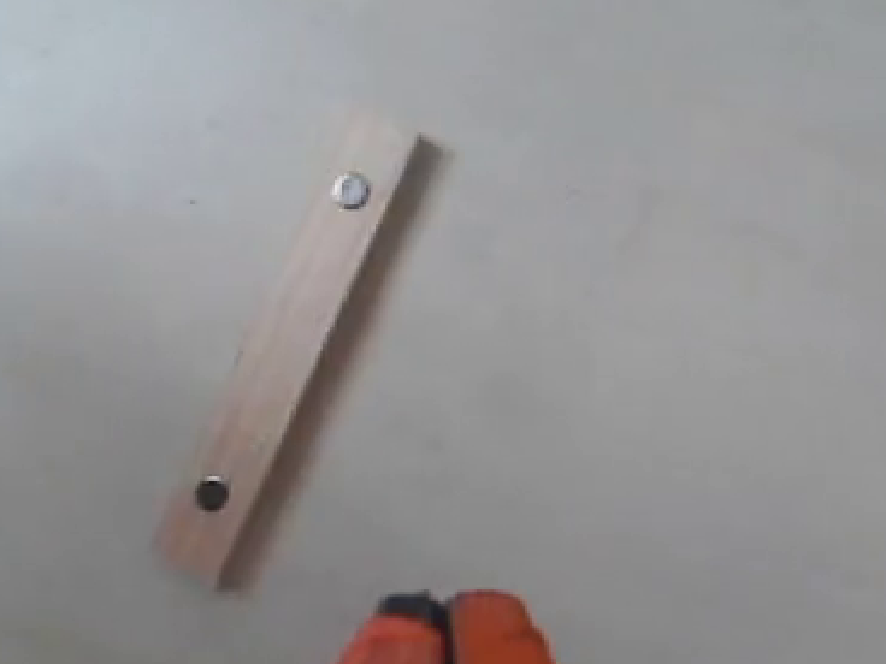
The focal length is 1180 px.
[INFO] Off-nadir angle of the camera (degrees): 15
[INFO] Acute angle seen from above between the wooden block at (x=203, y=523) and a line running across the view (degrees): 65
